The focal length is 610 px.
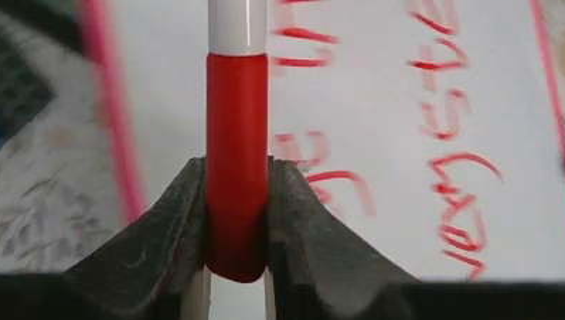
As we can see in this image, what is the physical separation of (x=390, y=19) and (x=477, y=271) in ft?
0.467

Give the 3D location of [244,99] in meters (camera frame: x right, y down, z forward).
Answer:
(-0.007, -0.011, 0.106)

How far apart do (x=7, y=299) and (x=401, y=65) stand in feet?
0.953

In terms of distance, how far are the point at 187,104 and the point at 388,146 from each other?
4.41 inches

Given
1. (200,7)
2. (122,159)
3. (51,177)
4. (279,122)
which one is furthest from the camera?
(51,177)

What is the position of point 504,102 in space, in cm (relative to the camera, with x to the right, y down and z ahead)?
(13.0, -3.4, 36.2)

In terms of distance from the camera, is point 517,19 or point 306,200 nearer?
point 306,200

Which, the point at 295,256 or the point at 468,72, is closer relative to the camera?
the point at 295,256

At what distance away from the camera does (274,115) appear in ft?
0.842

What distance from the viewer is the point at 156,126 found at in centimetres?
22.2

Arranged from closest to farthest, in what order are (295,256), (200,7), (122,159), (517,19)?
(295,256) → (122,159) → (200,7) → (517,19)

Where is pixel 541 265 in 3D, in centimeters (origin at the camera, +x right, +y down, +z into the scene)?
(15.2, 6.1, 37.2)

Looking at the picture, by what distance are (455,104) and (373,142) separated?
6.9 cm

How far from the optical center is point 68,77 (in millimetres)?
445

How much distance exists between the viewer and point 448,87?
33.1cm

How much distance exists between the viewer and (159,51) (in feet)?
0.735

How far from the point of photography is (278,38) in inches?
10.28

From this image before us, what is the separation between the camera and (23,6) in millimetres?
389

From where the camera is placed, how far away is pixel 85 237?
1.499 ft

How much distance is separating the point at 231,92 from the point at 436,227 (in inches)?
9.20

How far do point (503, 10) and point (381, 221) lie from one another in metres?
0.165

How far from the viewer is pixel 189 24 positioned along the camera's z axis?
0.763 feet

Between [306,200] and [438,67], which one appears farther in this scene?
[438,67]
